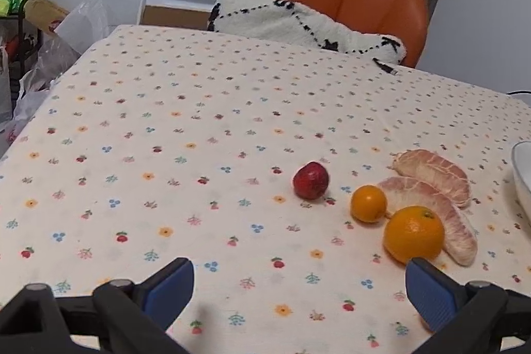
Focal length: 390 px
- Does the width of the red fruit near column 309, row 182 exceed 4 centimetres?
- no
